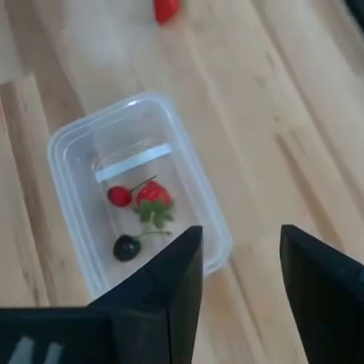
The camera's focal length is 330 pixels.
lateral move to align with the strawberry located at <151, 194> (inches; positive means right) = -2.8
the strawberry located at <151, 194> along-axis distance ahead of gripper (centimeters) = 18.5
